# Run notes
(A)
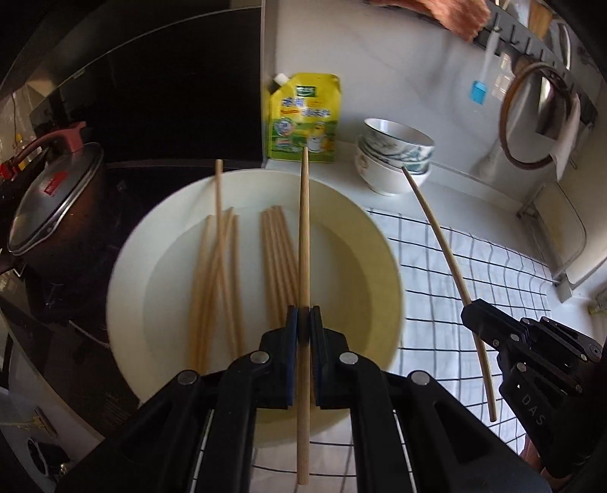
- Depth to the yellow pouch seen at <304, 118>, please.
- Approximately 37.1cm
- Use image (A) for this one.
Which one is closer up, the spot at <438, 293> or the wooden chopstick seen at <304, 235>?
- The wooden chopstick seen at <304, 235>
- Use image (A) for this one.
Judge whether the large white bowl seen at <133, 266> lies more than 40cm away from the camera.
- No
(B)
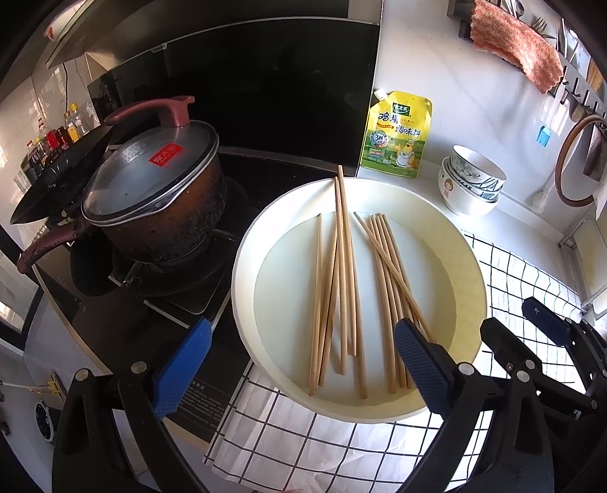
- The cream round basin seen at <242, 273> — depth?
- Approximately 23.3cm
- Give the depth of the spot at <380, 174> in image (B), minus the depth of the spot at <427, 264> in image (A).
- 13.3cm
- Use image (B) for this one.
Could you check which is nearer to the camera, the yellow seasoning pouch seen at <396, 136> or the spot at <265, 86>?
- The spot at <265, 86>
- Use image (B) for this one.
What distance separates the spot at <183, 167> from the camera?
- Approximately 19.1cm
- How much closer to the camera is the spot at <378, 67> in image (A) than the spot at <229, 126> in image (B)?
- 14.1cm
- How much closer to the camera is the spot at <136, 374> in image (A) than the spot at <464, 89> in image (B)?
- 12.6cm
